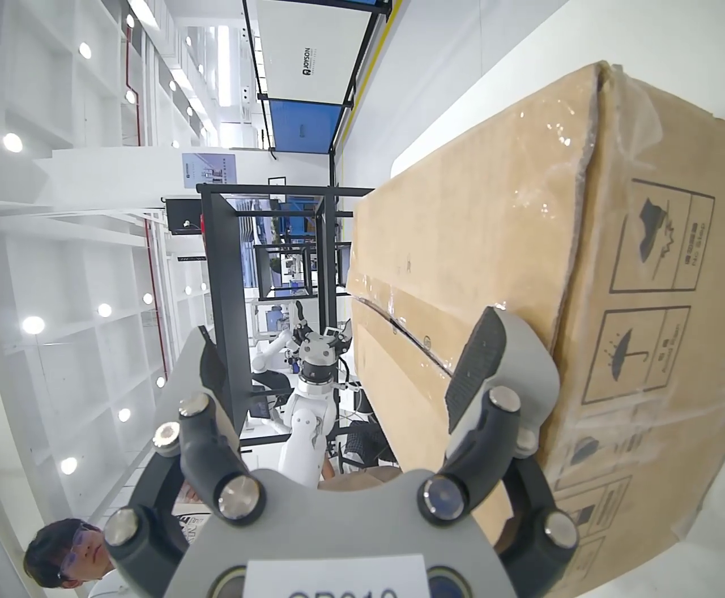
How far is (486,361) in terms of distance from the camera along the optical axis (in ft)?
0.274

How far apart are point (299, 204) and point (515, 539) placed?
3317 mm

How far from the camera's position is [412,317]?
0.186 m

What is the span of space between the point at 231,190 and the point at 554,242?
758 mm

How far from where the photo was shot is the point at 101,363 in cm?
352.5

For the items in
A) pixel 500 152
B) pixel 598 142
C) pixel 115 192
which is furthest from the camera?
pixel 115 192

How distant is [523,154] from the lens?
0.089 metres

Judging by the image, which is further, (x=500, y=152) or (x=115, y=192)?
(x=115, y=192)

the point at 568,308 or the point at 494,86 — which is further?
the point at 494,86

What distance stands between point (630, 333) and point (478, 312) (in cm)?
5.0

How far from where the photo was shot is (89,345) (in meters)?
3.363

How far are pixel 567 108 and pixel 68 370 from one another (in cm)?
466.9

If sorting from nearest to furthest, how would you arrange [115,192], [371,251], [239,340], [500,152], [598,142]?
[598,142] → [500,152] → [371,251] → [239,340] → [115,192]

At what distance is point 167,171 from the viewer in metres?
2.907

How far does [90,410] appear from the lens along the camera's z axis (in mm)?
3239

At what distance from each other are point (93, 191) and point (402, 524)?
4.171 m

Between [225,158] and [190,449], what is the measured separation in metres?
3.590

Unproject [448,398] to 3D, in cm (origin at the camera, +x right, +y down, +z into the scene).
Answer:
(3.0, 3.6, 9.2)

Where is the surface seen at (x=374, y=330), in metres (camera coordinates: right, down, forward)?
(0.017, 0.038, 0.279)

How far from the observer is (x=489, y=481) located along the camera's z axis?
0.203 ft

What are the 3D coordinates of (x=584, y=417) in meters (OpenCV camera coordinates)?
(0.071, 0.039, 0.083)

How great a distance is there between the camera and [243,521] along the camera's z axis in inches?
2.02

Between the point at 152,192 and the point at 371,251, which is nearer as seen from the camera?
the point at 371,251
